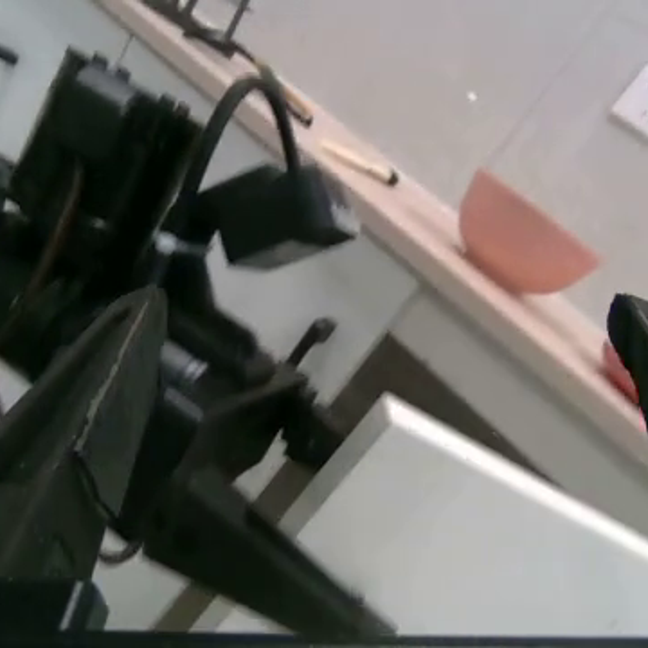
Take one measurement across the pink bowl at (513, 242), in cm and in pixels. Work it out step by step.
Physical size ≈ 12.3 cm
Edges: (462, 202), (568, 285)
Apparent size = √((568 - 462)² + (285 - 202)²) = 135 px
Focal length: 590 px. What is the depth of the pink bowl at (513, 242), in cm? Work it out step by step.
Distance from the camera = focal length × physical size / apparent size = 590 × 12.3 / 135 = 53.8 cm
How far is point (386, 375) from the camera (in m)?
0.49
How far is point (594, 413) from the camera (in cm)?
40.5
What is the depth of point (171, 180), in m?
0.20
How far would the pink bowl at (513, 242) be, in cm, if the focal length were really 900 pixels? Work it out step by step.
Distance from the camera = focal length × physical size / apparent size = 900 × 12.3 / 135 = 82.0 cm
